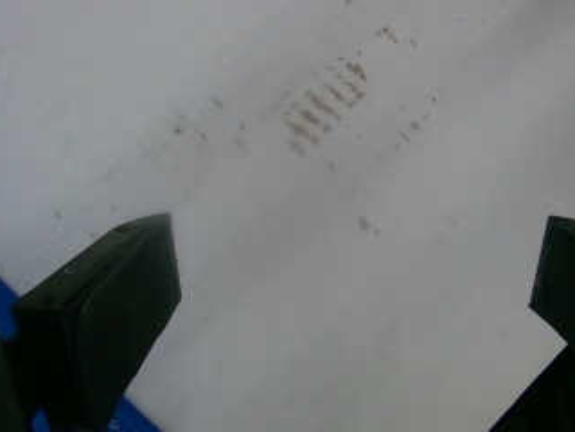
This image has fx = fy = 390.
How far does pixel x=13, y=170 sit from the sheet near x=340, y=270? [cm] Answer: about 22.2cm
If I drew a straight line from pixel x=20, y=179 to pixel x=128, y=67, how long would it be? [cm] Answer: about 10.0cm
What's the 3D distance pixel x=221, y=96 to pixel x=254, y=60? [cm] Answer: about 3.2cm
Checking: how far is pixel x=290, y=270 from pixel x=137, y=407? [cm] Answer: about 13.3cm
